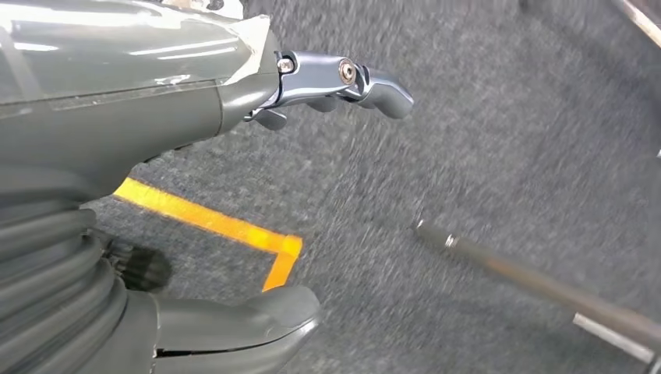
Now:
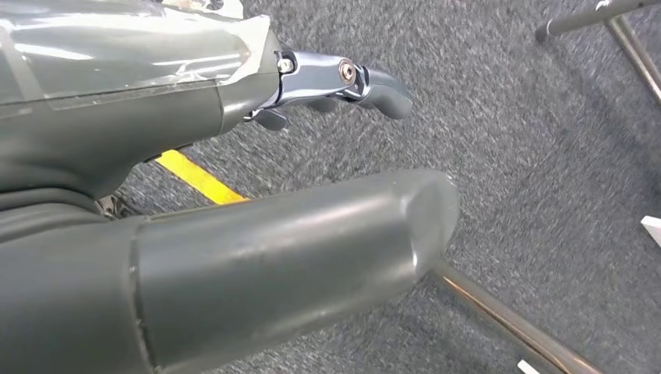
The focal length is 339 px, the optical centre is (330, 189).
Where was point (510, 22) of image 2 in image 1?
out of view
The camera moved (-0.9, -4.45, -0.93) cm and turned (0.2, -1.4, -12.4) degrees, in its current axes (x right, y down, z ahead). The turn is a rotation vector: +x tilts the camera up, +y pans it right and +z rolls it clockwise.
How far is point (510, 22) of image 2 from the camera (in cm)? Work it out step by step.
Match in image 1: out of view, so can't triangulate
Estimated depth ≈ 67.7 cm
